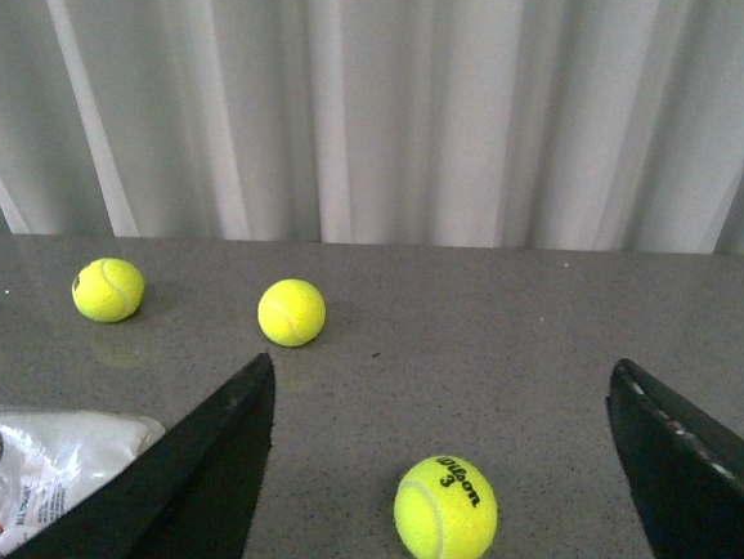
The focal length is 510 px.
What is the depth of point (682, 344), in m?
0.55
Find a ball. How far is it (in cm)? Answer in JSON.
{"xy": [444, 501], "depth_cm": 32.2}
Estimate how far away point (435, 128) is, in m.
0.65
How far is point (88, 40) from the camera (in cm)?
57.2
